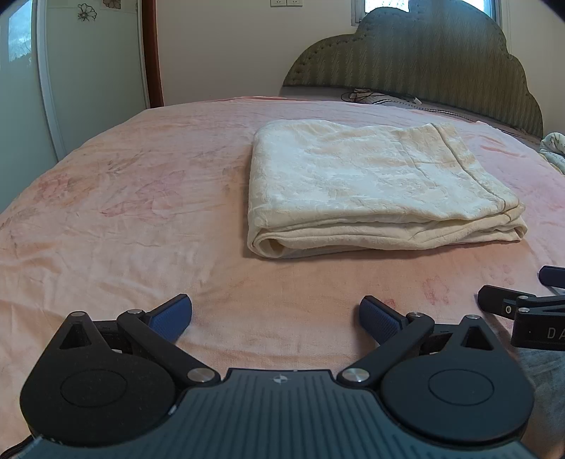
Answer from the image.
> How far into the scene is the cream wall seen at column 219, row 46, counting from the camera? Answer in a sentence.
Looking through the camera, the cream wall seen at column 219, row 46 is about 48.4 in away.
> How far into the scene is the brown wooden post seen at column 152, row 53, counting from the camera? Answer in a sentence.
Looking through the camera, the brown wooden post seen at column 152, row 53 is about 46.8 in away.
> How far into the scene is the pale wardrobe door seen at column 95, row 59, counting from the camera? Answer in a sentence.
Looking through the camera, the pale wardrobe door seen at column 95, row 59 is about 29.5 in away.
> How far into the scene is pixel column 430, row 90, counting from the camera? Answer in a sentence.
Looking through the camera, pixel column 430, row 90 is about 48.9 in away.
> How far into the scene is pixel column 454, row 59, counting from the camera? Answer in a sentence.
Looking through the camera, pixel column 454, row 59 is about 42.7 in away.
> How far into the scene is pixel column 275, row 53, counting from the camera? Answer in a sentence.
Looking through the camera, pixel column 275, row 53 is about 49.1 in away.
